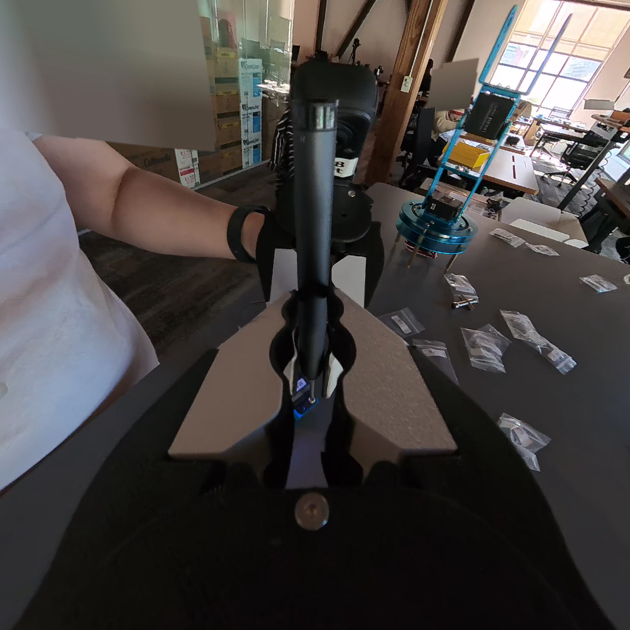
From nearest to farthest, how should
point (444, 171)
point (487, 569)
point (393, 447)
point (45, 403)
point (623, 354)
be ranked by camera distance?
point (487, 569) → point (393, 447) → point (45, 403) → point (623, 354) → point (444, 171)

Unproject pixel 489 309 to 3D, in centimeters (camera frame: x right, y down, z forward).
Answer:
(25.6, -0.7, 41.1)

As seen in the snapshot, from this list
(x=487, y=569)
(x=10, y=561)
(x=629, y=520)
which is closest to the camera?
(x=487, y=569)

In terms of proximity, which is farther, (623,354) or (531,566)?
(623,354)

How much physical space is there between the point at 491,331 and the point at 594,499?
0.188 meters

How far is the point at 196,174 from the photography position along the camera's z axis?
2.789m

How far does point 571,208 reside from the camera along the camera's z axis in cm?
409.8

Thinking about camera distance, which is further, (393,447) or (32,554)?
(32,554)

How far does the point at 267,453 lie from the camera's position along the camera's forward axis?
0.071 meters

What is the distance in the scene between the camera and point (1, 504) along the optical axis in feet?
0.592

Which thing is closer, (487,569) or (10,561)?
(487,569)

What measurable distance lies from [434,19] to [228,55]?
6.327 feet

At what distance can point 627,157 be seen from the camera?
456.3cm

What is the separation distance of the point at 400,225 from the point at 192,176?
292.9 centimetres

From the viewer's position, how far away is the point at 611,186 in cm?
253.3

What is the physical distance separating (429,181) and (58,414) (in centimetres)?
228.5

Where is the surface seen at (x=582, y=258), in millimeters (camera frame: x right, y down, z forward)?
(562, -117, 585)

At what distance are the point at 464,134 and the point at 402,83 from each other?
846 mm

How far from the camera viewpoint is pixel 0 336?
0.600 feet

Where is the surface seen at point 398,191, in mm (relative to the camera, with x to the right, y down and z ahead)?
(211, -312, 709)

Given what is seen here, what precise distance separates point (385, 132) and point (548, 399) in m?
3.665

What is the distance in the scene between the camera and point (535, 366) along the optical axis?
34.3 centimetres

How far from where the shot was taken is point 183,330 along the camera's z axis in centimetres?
156.6
